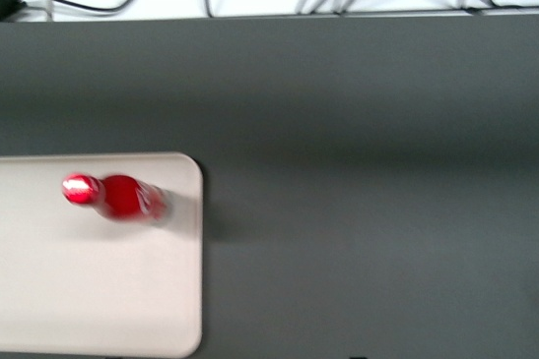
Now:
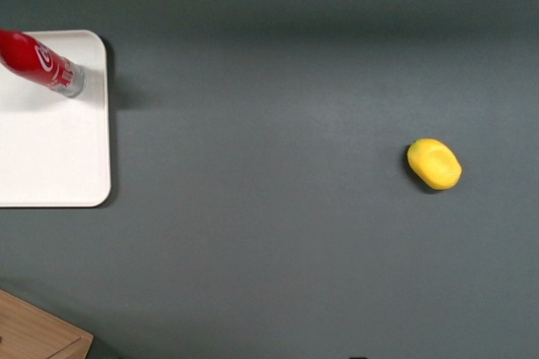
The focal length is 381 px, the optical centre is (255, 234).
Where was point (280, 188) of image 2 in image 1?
[407, 338]
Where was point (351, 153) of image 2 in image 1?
[493, 298]
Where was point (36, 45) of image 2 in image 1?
[137, 187]
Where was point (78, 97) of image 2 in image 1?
[165, 227]
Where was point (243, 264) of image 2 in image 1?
out of view
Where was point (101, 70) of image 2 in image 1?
[195, 197]
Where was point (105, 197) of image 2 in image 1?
[194, 347]
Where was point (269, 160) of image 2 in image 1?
[393, 305]
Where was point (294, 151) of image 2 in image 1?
[423, 295]
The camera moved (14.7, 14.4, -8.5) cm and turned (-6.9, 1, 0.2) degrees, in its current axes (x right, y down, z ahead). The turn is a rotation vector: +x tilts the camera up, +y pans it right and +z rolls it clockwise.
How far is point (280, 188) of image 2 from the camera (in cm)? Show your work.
Match in image 1: (407, 338)
Lens distortion: small
Without the rotation = (407, 338) rotated by (6.9, -1, -0.2) degrees = (396, 289)
Shift in x = 396 − 280 = 116 px
Pixels from centre = 396 − 255 = 141 px
Depth = (focal length × move right − pixels from centre × move ahead) ÷ shift = (381 × 14.7 − 141 × (-8.5)) ÷ 116 = (5600.7 − (-1198.5)) ÷ 116 = 6799.2 ÷ 116 = 58.6 cm
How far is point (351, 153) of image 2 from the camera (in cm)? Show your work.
Match in image 1: (493, 298)
Lens distortion: small
Without the rotation = (493, 298) rotated by (6.9, -1, -0.2) degrees = (481, 250)
Shift in x = 481 − 351 = 130 px
Pixels from centre = 481 − 255 = 226 px
Depth = (focal length × move right − pixels from centre × move ahead) ÷ shift = (381 × 14.7 − 226 × (-8.5)) ÷ 130 = (5600.7 − (-1921)) ÷ 130 = 7521.7 ÷ 130 = 57.9 cm
